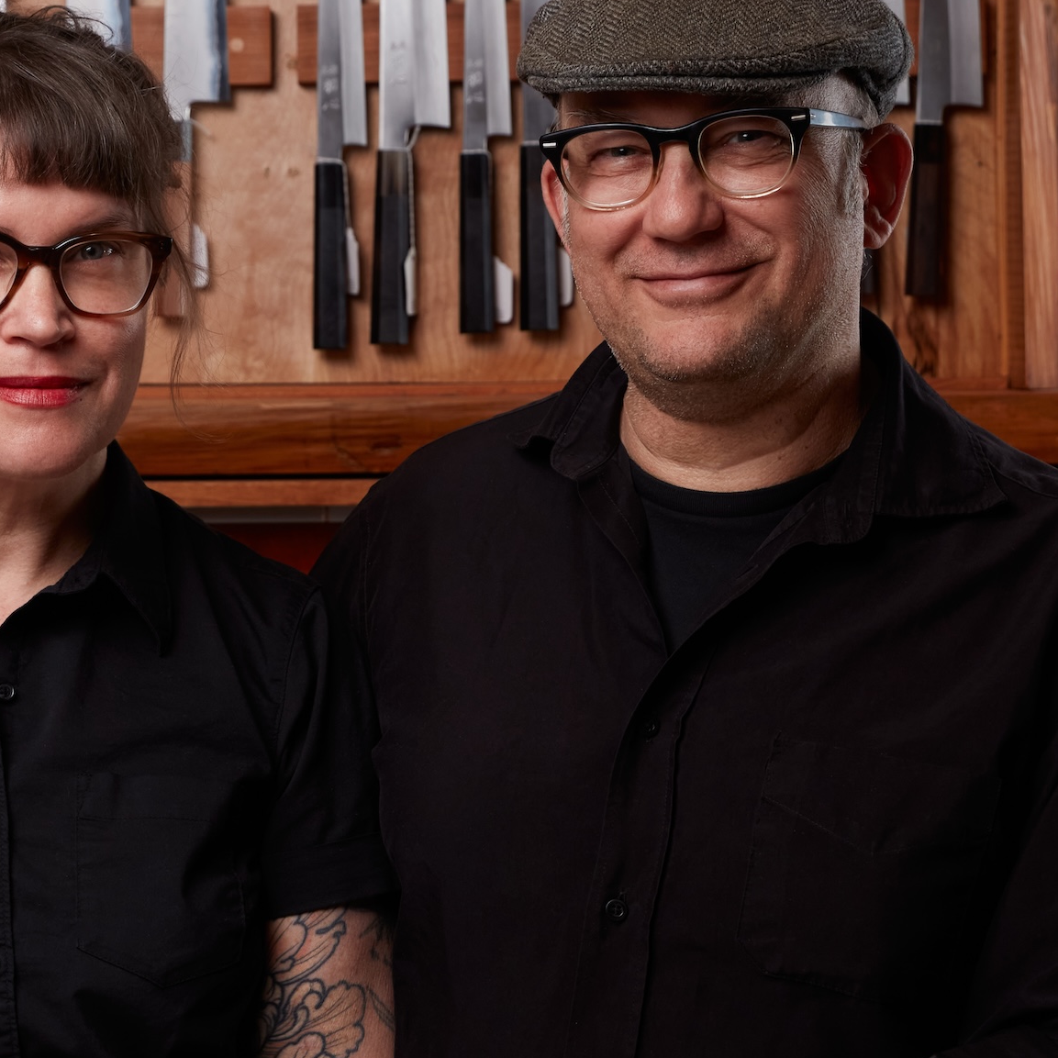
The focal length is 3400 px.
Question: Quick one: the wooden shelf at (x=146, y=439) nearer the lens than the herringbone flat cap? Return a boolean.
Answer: false

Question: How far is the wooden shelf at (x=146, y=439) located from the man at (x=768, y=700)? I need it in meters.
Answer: 0.72 metres

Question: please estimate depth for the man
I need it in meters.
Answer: 1.81 metres

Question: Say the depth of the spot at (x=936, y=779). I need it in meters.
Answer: 1.78 metres

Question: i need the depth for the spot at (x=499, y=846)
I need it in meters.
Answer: 1.85 metres

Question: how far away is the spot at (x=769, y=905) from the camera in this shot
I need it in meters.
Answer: 1.80 metres

